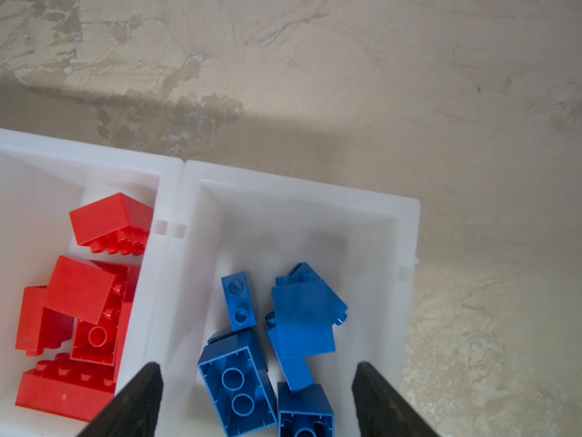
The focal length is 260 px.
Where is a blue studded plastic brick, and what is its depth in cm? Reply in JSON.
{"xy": [305, 411], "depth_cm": 15.1}
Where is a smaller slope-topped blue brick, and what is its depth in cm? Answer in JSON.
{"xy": [237, 287], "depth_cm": 16.6}
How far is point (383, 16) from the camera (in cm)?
22.8
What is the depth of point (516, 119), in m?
0.212
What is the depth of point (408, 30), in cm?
22.6
